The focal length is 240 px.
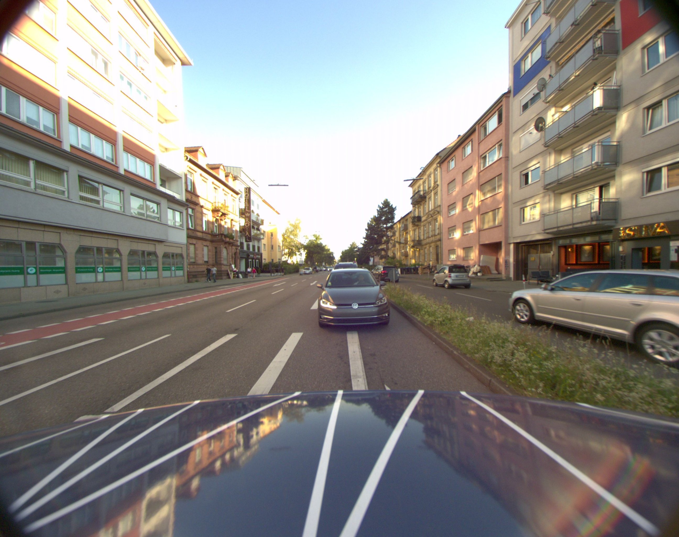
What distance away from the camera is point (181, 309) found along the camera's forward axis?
10484 millimetres

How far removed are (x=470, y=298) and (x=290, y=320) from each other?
9033 millimetres

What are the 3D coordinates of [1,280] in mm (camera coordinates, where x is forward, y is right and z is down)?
(10962, -15615, 446)

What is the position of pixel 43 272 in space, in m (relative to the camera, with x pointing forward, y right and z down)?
(12.56, -15.65, 0.07)

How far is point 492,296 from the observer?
12.6m

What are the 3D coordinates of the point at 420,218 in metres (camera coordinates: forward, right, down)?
(41.10, 13.73, -9.09)

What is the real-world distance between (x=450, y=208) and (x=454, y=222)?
8.39 ft

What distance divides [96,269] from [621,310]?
76.1 ft

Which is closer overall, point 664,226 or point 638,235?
point 664,226

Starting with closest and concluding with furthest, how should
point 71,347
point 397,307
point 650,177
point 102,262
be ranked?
point 71,347, point 397,307, point 650,177, point 102,262

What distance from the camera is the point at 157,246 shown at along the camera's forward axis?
20.2 m

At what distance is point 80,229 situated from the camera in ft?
45.9

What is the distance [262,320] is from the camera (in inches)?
301

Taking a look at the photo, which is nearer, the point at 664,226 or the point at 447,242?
the point at 664,226

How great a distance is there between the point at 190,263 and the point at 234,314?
20.3m

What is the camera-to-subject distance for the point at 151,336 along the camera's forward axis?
6.30 m

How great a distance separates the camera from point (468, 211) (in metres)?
26.5

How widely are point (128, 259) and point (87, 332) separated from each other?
1378 cm

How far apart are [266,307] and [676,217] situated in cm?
1759

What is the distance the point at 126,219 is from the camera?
16982 mm

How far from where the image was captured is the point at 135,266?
61.4ft

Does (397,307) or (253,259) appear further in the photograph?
(253,259)

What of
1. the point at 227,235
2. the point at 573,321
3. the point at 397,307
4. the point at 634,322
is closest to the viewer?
the point at 634,322
